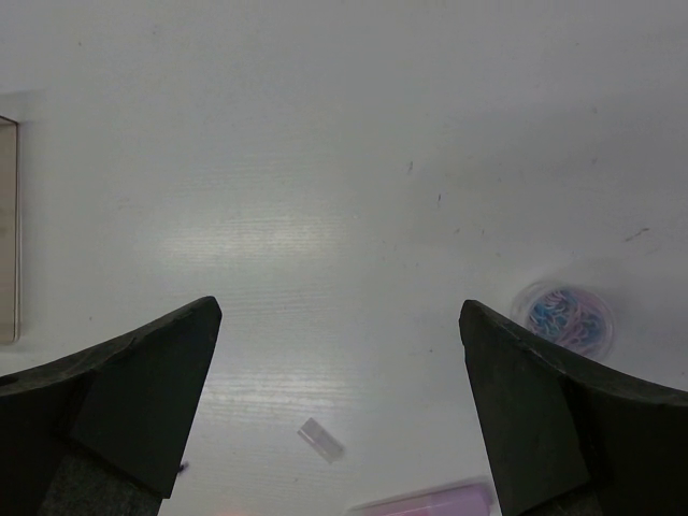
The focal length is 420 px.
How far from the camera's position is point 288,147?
0.369 meters

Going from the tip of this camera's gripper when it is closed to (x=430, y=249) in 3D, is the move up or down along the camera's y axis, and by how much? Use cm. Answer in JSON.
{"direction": "up", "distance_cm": 2.3}

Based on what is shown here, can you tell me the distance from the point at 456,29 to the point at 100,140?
0.342 m

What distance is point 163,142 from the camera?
39.1cm

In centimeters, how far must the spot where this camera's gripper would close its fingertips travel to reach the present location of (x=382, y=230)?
21.0

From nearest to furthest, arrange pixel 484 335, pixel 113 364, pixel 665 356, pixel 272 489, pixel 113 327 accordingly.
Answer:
pixel 113 364, pixel 484 335, pixel 665 356, pixel 272 489, pixel 113 327

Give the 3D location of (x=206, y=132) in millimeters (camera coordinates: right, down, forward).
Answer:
(-133, -112, 383)

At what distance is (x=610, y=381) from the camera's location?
78 millimetres

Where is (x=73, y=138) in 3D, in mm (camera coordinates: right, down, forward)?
(-273, -115, 408)

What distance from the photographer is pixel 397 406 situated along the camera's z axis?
13.69 inches

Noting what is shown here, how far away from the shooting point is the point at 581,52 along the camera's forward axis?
329 millimetres

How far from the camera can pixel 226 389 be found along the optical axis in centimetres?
37.4

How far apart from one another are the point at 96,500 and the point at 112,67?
1.420ft

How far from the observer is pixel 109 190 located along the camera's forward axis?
1.313 ft

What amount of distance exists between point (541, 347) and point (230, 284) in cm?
31.7

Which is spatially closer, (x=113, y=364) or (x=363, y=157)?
(x=113, y=364)

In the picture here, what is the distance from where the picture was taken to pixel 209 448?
376 millimetres

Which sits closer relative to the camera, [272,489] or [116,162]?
[272,489]

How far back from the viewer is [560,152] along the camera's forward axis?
1.083 feet

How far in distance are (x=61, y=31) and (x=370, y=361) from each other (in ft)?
1.433

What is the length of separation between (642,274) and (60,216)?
0.516 m

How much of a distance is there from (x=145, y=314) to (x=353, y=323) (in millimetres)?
196

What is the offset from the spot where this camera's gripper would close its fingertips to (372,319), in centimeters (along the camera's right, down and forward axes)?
(2.2, 3.5, 20.4)

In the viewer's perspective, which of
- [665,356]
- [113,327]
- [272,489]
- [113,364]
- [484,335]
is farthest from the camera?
[113,327]

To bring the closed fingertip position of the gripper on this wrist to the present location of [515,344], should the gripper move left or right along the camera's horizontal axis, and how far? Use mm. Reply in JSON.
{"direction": "right", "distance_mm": 44}

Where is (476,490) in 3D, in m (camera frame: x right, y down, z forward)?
(0.096, 0.183, 0.326)

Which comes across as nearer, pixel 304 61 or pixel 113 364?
pixel 113 364
